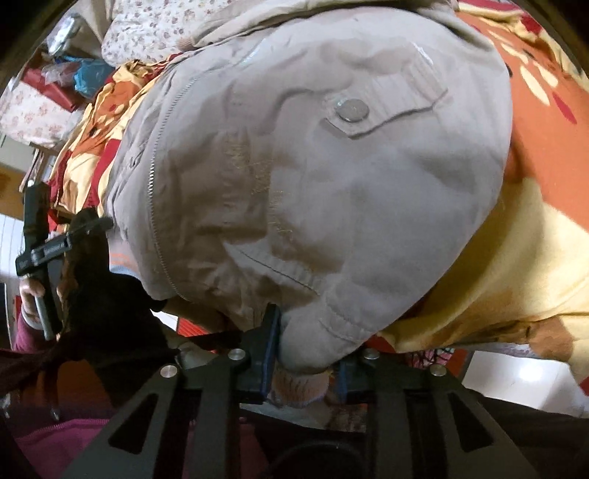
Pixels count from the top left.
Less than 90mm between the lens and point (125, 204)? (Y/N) N
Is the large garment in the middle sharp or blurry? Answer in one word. Sharp
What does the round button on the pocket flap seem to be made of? Dark metal
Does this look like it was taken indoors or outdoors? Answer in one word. Indoors
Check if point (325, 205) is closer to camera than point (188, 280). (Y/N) Y
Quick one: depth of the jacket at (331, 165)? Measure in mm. 101mm
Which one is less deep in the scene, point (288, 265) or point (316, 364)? Point (316, 364)
